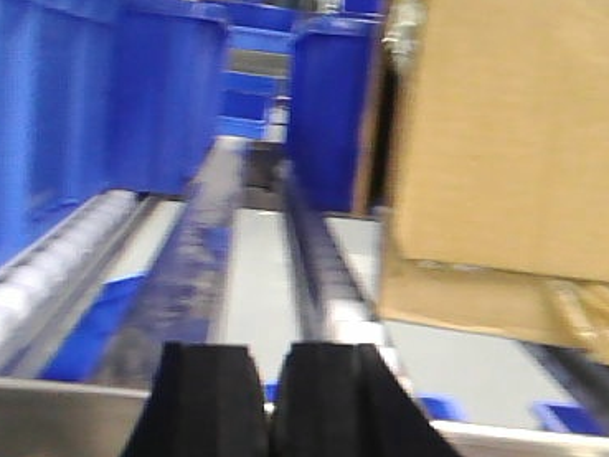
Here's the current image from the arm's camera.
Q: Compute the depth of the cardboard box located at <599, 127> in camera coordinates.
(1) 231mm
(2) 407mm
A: 2
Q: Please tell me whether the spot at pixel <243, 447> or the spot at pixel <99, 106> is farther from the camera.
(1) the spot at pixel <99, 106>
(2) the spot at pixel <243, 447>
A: 1
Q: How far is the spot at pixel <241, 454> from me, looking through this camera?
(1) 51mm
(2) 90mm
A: 2
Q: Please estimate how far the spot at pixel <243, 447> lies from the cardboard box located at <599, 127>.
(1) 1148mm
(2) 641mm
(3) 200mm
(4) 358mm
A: 4
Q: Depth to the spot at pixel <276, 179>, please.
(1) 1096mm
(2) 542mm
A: 1
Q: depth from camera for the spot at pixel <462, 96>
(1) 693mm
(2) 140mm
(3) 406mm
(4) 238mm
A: 3
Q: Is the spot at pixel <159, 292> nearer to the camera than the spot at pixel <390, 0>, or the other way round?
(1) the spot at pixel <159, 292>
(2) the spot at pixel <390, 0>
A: 1
